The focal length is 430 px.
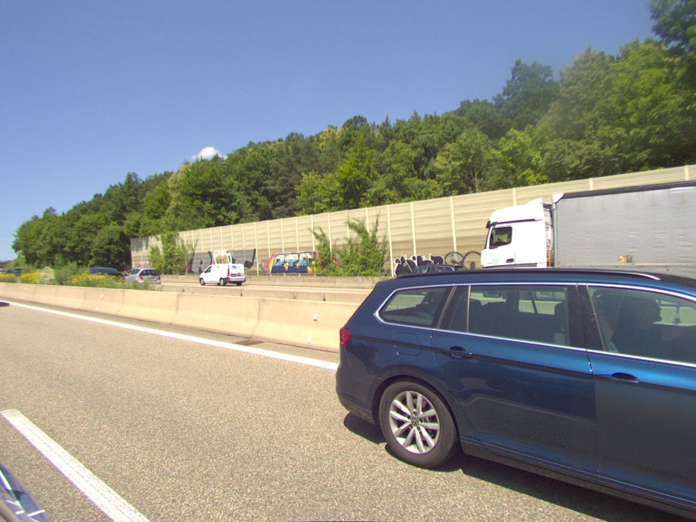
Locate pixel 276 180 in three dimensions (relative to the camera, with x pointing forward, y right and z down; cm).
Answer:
(7147, -1181, -1291)

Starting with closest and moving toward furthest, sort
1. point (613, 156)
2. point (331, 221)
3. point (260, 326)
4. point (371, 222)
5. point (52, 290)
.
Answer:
point (260, 326), point (52, 290), point (613, 156), point (371, 222), point (331, 221)

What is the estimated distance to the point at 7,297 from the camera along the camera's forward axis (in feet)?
78.8

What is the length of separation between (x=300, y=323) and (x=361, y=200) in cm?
3839

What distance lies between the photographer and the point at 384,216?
31511 mm

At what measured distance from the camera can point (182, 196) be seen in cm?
5487

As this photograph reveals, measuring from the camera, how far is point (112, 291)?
14.4m

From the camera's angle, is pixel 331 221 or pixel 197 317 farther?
pixel 331 221

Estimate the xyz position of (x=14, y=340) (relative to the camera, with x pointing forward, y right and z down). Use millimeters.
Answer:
(9418, -7279, 1693)

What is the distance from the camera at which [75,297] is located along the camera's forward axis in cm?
1664

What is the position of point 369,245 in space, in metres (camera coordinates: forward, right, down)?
(32.40, 1.60, -1.14)

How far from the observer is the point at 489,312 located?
3.22 m

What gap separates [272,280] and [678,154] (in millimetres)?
30162

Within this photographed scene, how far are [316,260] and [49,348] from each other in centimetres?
2811

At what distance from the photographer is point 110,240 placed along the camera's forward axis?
239ft

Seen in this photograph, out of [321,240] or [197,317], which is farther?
[321,240]

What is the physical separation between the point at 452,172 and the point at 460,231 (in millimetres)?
10550

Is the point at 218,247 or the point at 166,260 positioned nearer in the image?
the point at 218,247

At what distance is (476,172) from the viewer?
3922cm

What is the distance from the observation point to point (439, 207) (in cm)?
2863

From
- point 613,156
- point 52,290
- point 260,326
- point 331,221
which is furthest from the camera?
point 331,221

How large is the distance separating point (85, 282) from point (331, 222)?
2010 cm

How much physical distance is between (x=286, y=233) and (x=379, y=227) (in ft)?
34.6
